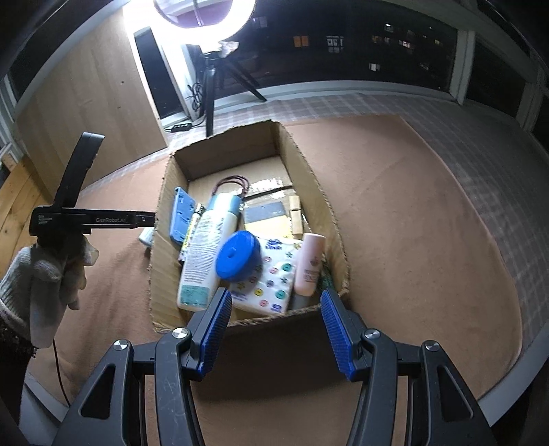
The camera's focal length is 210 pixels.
Q: Pushing the blue flat case at <182, 215> leftward: does that bring it nearer the image centre?
A: no
Q: If a crop mistakenly cut the part of the box at <161, 240> out of the photo, which half was kept, right or left?
A: right
